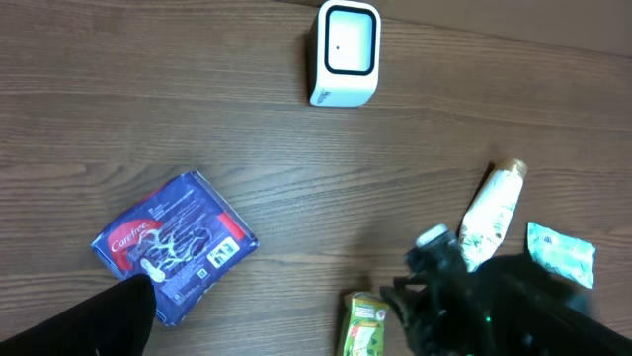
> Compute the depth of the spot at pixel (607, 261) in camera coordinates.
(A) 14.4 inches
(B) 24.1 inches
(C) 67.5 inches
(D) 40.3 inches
B
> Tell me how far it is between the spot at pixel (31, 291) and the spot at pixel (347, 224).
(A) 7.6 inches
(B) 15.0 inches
B
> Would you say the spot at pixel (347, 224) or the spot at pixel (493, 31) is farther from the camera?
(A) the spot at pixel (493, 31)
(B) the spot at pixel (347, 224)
A
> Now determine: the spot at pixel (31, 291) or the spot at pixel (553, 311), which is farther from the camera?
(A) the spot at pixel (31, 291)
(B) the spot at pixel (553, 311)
A
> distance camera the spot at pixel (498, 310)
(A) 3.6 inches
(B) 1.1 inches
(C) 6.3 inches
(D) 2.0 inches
A
